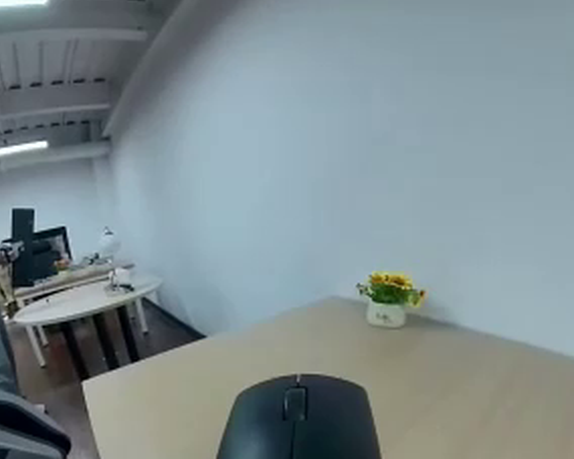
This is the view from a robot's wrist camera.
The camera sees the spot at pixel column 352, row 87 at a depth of 116.9 cm.
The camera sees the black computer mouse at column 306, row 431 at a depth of 8.9 cm.
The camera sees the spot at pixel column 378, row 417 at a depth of 47.0 cm.
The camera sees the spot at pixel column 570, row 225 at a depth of 64.3 cm.
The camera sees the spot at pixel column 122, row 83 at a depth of 340.5 cm.
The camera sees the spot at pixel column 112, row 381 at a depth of 68.3 cm.
